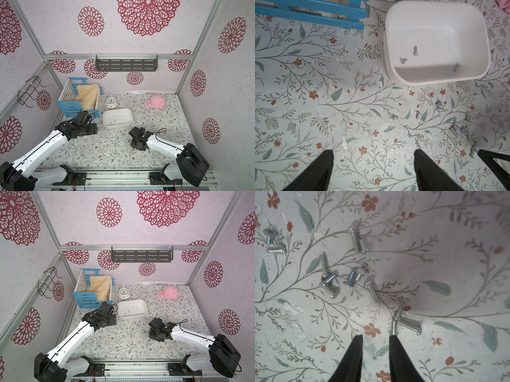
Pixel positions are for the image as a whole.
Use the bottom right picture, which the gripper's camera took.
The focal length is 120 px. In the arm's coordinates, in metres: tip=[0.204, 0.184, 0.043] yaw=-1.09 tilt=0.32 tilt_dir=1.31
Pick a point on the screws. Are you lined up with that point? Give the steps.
Screws: pixel (356, 241)
Going straight down, the gripper lands at: (383, 317)
Offset right in the picture ≈ -0.026 m
Offset up in the picture ≈ 0.076 m
Picture right, in the arm's axes = (cos(yaw), sin(yaw)) = (cos(-1.09), sin(-1.09)) = (0.462, -0.887)
Picture up, in the arm's axes = (-sin(yaw), cos(yaw)) = (0.887, 0.462)
Move = offset right × picture right + offset up × picture up = -0.026 × (0.462, -0.887) + 0.076 × (0.887, 0.462) = (0.055, 0.058) m
New position = tip + move = (0.204, 0.184) + (0.055, 0.058) = (0.259, 0.242) m
Length of the move = √(0.055² + 0.058²) = 0.080 m
Lined up (within 0.02 m)? 0.080 ≥ 0.02, so no
